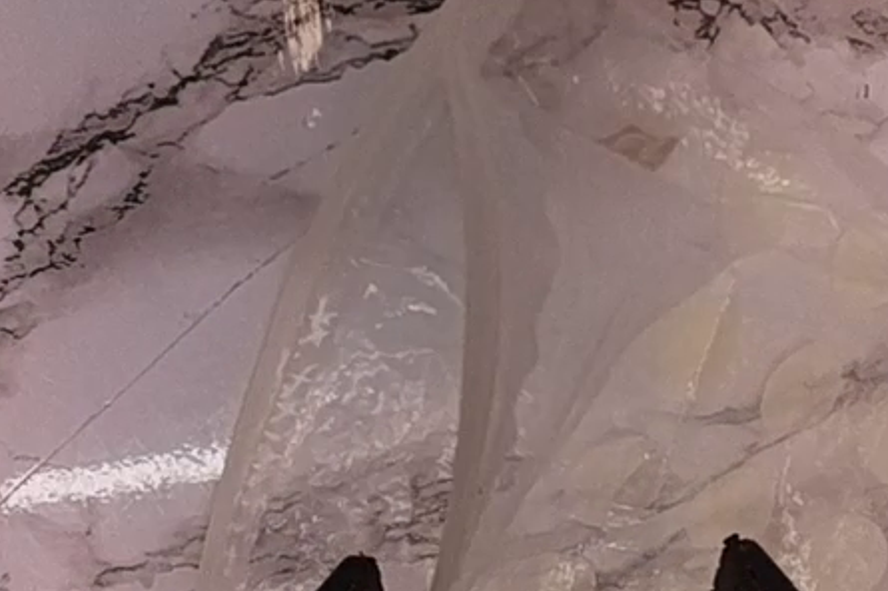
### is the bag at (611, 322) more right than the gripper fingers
yes

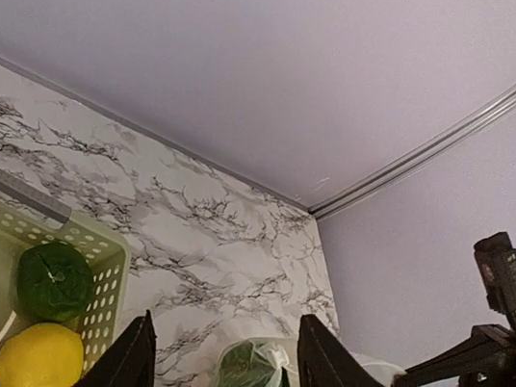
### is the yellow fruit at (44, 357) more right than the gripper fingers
no

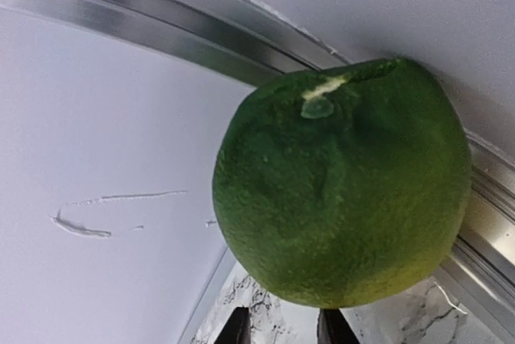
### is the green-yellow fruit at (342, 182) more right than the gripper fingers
yes

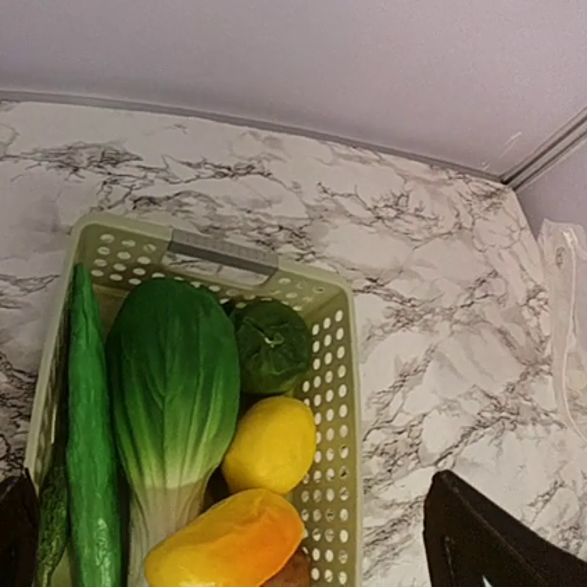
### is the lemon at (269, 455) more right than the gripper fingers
yes

